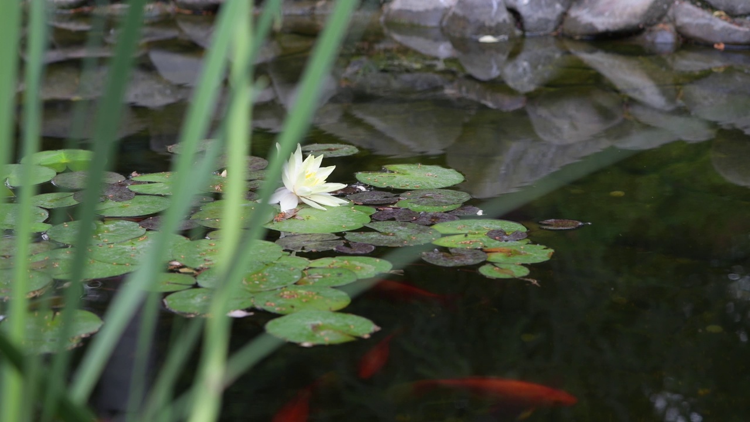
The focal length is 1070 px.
I'd like to know the distance between the water lily flower at pixel (306, 183) and the point at (453, 238). -> 1.1 feet.
How far do you reckon the orange koi fish at pixel (503, 390) is from the point at (597, 341)? -> 0.7 feet.
For this photo, is the orange koi fish at pixel (503, 390) or the water lily flower closer to the camera? -> The orange koi fish.
Checking: how far is the point at (597, 341) from my camera right now? -> 5.4 feet.
dist the point at (728, 329) to the point at (668, 298)? -> 0.4 feet.
